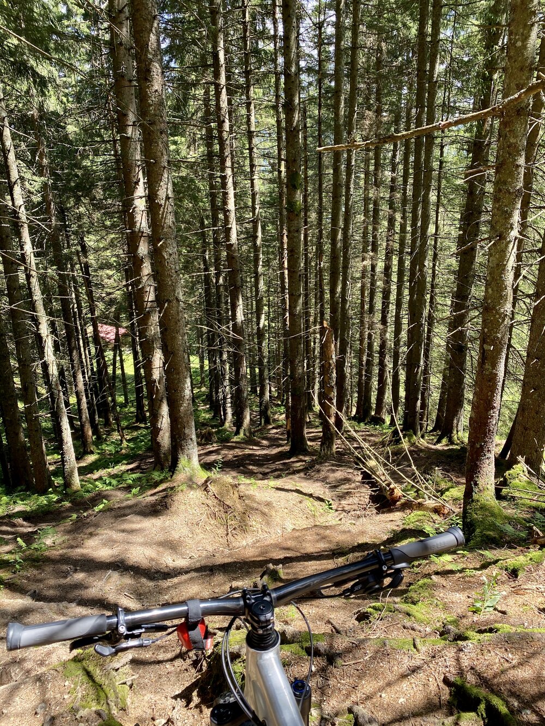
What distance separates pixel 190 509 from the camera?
7.51 m

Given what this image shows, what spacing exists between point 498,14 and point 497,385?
8.44 metres

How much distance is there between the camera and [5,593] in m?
5.52

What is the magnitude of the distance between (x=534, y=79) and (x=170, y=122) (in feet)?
20.2

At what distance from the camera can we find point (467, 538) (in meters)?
5.33

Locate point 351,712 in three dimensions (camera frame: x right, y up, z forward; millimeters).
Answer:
(537, -2367, 2758)

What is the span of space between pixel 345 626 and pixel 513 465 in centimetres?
447

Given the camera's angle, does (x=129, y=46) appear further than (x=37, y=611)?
Yes

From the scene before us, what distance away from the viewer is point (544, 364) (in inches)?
247

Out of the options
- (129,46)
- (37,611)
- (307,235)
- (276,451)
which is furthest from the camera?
(307,235)

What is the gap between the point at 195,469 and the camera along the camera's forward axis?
807 centimetres

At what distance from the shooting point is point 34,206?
15.1 meters

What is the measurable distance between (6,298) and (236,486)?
14.8 m

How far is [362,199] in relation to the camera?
14961 mm

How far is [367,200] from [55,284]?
12.4 metres

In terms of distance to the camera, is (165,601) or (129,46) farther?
(129,46)

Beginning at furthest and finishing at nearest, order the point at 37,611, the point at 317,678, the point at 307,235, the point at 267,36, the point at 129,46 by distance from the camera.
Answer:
the point at 307,235 > the point at 267,36 > the point at 129,46 > the point at 37,611 > the point at 317,678

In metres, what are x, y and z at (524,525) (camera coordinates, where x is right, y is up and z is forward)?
(3.33, -2.15, 5.39)

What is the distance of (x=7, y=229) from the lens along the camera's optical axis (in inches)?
440

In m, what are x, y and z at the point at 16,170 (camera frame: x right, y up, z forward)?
(-6.31, 4.74, 10.03)

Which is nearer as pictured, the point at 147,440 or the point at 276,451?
the point at 276,451

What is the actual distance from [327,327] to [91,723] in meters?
9.27

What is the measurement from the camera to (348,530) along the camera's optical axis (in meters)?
7.21
